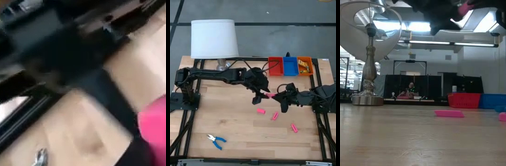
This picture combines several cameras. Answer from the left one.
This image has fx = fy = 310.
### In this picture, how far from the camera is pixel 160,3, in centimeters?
65.1 cm

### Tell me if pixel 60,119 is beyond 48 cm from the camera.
yep

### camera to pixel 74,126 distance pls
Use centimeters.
58.3 cm

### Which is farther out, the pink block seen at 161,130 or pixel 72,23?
pixel 72,23

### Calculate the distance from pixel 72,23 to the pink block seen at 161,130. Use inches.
3.1 in

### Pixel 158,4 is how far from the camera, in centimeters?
65.1 cm

